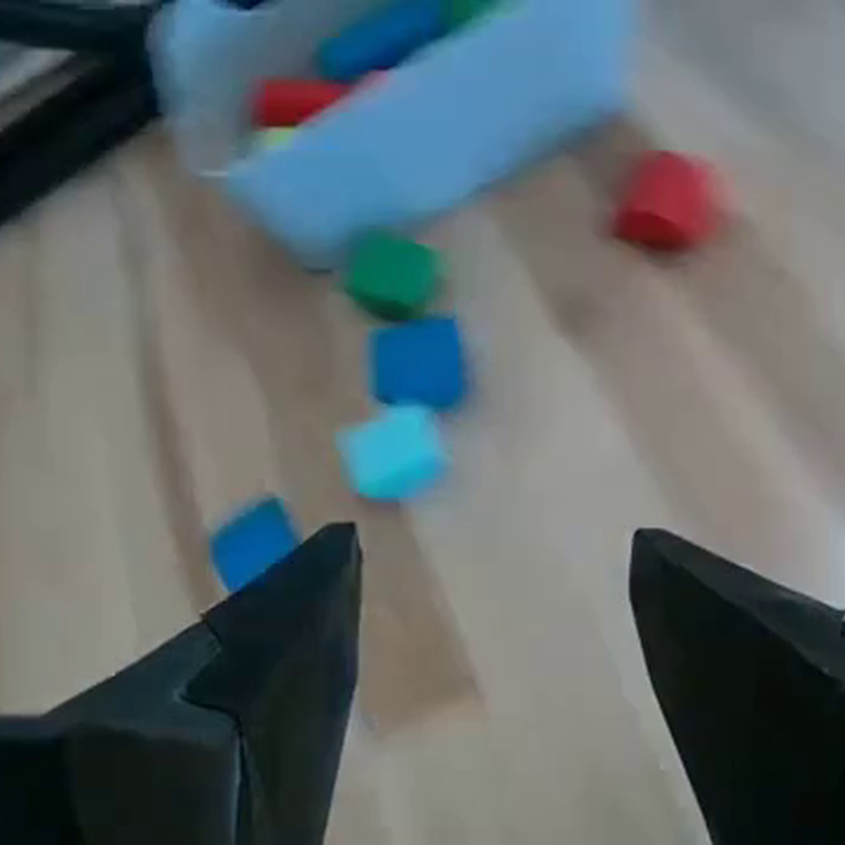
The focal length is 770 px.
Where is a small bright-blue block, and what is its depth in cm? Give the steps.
Position in the image: (418, 367)
Edges: (372, 363), (463, 363)
Apparent span = 463 - 372 = 91 px
Actual span ~ 3.8 cm
Distance = focal length * actual span / apparent span = 770 * 3.8 / 91 = 32.2 cm
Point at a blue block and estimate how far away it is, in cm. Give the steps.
Position in the image: (257, 541)
Edges: (216, 566), (288, 518)
Apparent span = sqrt((288 - 216)**2 + (566 - 518)**2) = 87 px
Actual span ~ 3.4 cm
Distance = focal length * actual span / apparent span = 770 * 3.4 / 87 = 30.1 cm
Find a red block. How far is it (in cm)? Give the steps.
Position in the image: (667, 219)
Edges: (624, 191), (722, 215)
Apparent span = sqrt((722 - 624)**2 + (215 - 191)**2) = 101 px
Actual span ~ 4.2 cm
Distance = focal length * actual span / apparent span = 770 * 4.2 / 101 = 32.0 cm
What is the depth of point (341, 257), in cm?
36.2
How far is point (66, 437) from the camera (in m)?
0.392
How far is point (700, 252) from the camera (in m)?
0.302
